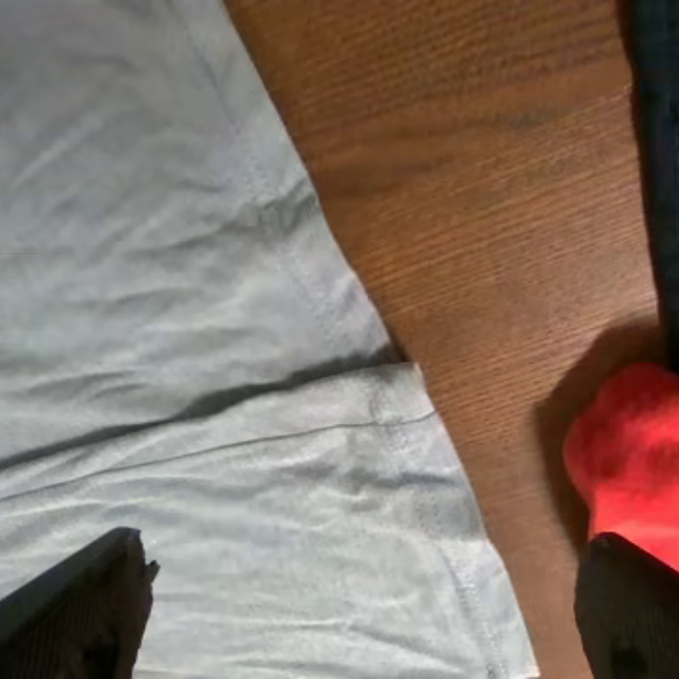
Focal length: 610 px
Lateral offset, tool tip to the stitched hem at [415, 385]?
right: 0.7 inches
Going 2.8 inches along the direction the fingers point: short of the stitched hem at [415, 385] still?
a) Yes
b) No
a) Yes
